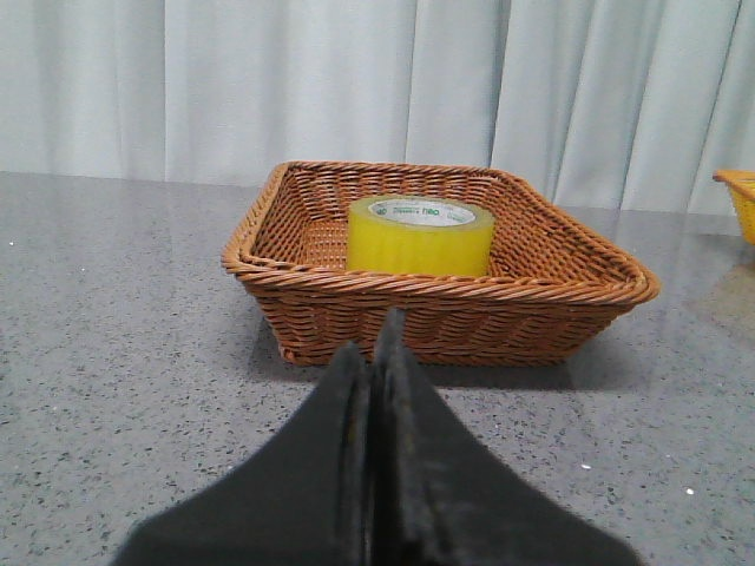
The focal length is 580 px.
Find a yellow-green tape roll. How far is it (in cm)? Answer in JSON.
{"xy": [399, 235], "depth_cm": 39.5}
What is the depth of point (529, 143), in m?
0.770
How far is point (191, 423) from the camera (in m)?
0.279
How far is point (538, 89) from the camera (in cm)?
74.6
